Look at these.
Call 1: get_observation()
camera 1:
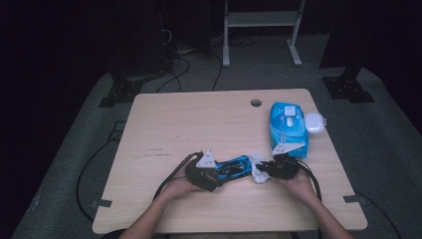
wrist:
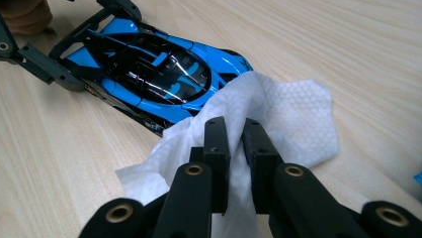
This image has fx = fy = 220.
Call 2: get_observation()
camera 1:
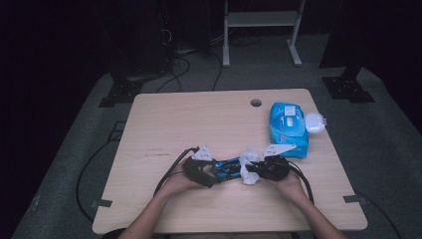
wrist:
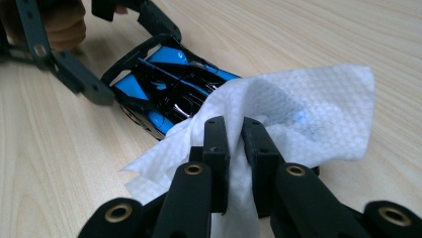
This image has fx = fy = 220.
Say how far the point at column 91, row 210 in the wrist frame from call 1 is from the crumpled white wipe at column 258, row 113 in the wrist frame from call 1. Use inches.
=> Roughly 4.2 inches.
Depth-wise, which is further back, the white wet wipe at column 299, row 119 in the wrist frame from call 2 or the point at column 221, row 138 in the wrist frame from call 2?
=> The white wet wipe at column 299, row 119 in the wrist frame from call 2.
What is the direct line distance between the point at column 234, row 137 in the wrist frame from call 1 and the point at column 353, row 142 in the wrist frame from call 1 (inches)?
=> Roughly 3.1 inches.
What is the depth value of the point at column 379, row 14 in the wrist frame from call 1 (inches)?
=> Roughly 6.8 inches.
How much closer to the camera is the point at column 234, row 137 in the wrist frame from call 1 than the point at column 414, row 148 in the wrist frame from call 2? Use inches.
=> 1.5 inches.
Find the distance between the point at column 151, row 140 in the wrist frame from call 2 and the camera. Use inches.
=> Roughly 6.2 inches.
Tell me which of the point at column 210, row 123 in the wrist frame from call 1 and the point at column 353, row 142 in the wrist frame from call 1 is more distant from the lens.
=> The point at column 353, row 142 in the wrist frame from call 1.
